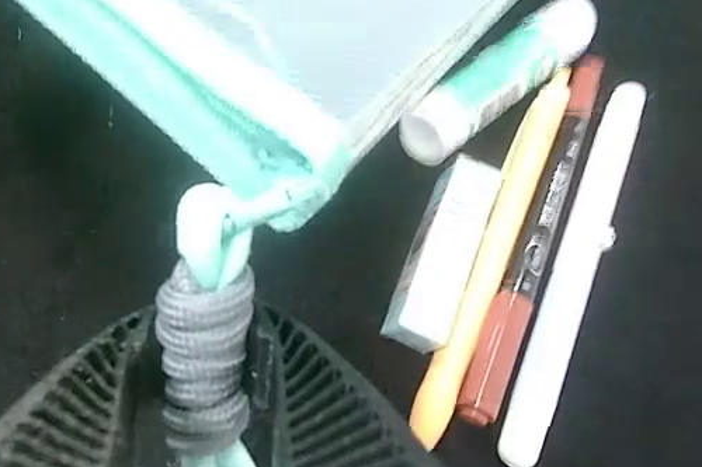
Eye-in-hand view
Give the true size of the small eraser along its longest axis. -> Judging from the image, the small eraser is about 6.5 cm long.
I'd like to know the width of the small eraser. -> Side to side, the width of the small eraser is about 1.9 cm.
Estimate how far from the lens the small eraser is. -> The camera depth at the small eraser is 19.5 cm.
